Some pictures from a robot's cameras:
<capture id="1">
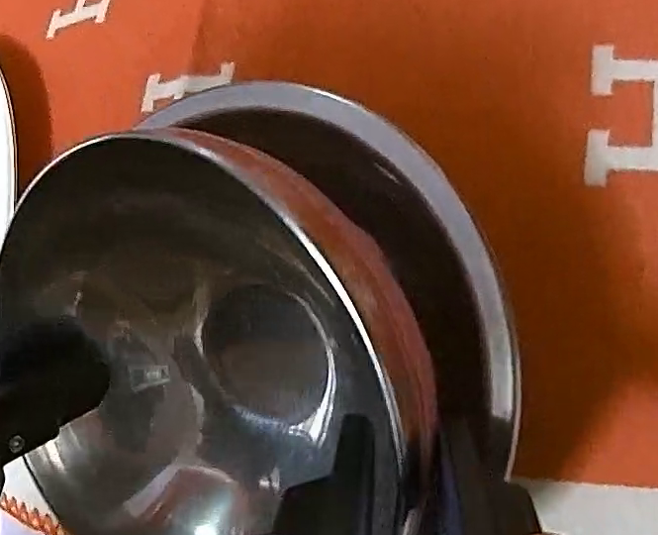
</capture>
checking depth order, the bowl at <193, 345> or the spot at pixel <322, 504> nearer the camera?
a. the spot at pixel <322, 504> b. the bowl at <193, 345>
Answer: a. the spot at pixel <322, 504>
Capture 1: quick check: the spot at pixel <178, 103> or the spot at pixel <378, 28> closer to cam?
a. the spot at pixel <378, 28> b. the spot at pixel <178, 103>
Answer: b. the spot at pixel <178, 103>
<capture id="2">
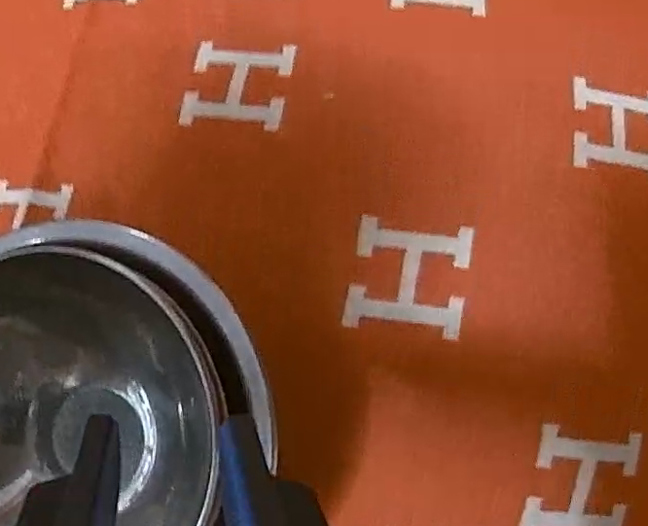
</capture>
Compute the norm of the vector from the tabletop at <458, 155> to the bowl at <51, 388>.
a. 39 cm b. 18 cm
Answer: b. 18 cm
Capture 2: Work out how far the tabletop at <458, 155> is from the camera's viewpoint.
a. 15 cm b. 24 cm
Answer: b. 24 cm
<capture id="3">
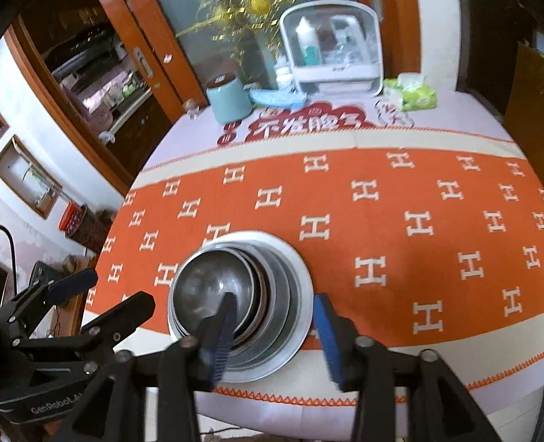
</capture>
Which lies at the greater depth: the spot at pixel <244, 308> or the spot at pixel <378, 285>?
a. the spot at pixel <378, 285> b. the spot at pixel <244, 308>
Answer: a. the spot at pixel <378, 285>
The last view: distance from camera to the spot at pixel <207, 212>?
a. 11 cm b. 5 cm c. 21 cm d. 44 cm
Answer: d. 44 cm
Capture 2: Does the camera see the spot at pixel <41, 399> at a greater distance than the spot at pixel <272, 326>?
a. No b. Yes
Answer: a. No
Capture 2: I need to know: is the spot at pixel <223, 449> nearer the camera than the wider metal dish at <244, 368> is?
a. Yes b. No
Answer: a. Yes
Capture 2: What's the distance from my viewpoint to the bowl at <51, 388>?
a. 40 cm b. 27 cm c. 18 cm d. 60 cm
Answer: c. 18 cm
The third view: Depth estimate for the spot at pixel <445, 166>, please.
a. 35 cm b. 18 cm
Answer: a. 35 cm
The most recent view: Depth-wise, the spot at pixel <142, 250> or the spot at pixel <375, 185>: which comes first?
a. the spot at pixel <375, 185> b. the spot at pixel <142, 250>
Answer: a. the spot at pixel <375, 185>
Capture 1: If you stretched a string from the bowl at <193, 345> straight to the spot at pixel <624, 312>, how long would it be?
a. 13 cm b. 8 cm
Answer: a. 13 cm
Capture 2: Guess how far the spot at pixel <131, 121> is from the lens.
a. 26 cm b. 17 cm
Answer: a. 26 cm
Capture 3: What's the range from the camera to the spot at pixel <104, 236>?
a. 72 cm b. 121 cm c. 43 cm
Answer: b. 121 cm
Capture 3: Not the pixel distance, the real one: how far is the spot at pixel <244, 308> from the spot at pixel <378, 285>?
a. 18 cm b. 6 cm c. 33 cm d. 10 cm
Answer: a. 18 cm
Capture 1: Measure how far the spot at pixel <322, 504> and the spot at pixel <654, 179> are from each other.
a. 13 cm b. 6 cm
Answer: a. 13 cm
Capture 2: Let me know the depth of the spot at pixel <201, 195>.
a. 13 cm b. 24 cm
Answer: b. 24 cm
